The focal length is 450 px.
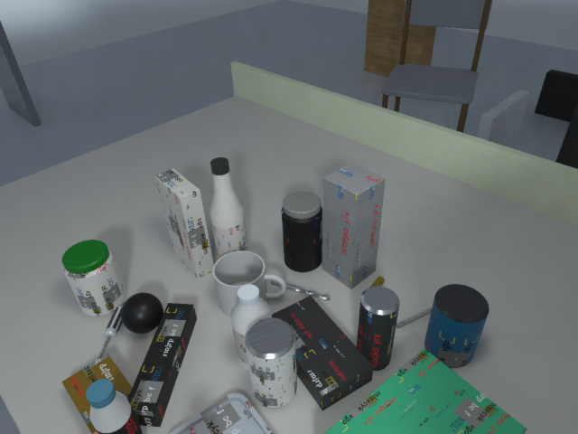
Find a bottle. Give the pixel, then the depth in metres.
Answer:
(110, 410), 0.523 metres

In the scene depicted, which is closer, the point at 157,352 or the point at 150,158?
the point at 157,352

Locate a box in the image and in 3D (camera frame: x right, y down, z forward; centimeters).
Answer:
[351, 223], at (10.2, 1.1, 72.9)

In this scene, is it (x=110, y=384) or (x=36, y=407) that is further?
(x=36, y=407)

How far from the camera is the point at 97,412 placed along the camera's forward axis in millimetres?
520

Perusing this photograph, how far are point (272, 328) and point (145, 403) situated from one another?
0.201 meters

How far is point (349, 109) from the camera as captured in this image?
48.44 inches

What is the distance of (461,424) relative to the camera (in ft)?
1.792

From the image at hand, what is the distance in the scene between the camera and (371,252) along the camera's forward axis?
80.3 cm

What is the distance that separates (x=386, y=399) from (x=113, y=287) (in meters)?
0.479

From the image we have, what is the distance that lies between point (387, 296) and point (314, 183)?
0.521 meters

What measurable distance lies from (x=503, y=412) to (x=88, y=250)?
65.6 centimetres

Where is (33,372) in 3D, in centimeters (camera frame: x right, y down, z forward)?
(-39.7, 24.1, 69.8)

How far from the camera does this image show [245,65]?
1.482 m

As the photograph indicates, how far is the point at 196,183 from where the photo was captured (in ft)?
3.666

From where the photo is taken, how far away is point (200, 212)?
77.8cm

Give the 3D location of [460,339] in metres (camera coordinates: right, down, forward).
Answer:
(0.241, 0.172, 0.632)

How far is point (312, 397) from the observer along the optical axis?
64.6 centimetres

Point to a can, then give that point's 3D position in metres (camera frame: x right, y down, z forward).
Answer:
(272, 362), at (-0.021, 0.183, 0.567)

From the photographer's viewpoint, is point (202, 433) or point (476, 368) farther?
point (476, 368)
